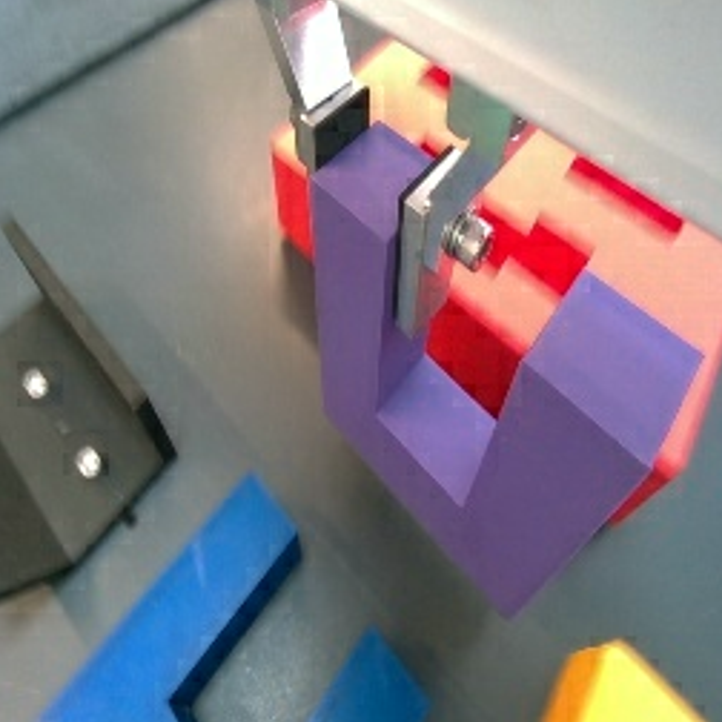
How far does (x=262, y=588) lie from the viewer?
0.184m

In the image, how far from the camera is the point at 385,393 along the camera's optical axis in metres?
0.176

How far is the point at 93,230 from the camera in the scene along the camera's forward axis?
0.291 m

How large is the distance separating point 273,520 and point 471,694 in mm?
101

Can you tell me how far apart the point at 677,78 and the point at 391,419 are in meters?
0.132

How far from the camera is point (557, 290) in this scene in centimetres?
25.1

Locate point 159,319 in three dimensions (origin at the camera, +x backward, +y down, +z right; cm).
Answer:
(-26.3, -1.9, -12.0)

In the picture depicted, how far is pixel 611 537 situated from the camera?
8.71 inches

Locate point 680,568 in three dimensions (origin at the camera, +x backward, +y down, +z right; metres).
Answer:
(-0.216, 0.075, 0.154)

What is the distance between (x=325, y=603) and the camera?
202 mm

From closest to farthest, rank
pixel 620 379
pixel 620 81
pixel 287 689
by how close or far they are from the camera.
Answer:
pixel 620 81, pixel 620 379, pixel 287 689

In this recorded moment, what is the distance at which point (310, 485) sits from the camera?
0.225m

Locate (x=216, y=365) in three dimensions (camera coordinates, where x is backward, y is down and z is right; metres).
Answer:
(-0.252, 0.002, -0.082)

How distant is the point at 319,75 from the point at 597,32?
86 mm

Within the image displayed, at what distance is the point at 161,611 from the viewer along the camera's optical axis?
6.69 inches

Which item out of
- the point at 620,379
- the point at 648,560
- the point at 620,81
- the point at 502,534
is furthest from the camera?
the point at 648,560

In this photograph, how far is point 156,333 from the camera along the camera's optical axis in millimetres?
259

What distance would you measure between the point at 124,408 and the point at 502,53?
0.708 feet

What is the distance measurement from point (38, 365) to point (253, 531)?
15.1 cm

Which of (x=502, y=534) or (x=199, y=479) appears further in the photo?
(x=199, y=479)

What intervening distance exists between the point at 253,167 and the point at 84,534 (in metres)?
0.210

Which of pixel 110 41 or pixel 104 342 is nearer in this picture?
pixel 104 342

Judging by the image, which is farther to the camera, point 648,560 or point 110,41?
point 110,41
